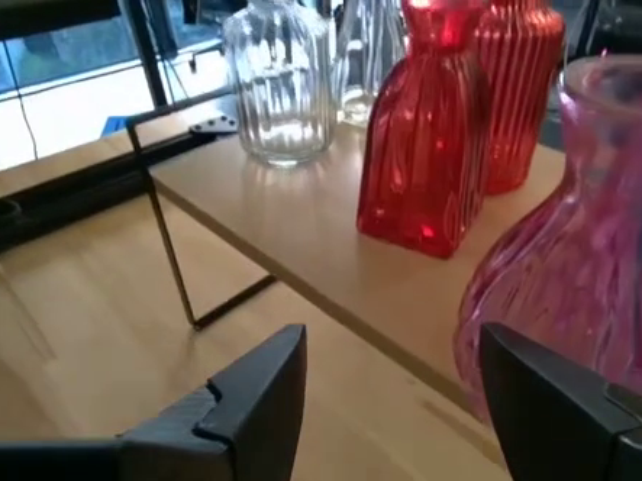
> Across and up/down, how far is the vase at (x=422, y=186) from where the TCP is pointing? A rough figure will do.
right 20 millimeters, then up 14 millimeters
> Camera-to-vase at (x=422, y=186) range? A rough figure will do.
approximately 207 millimeters
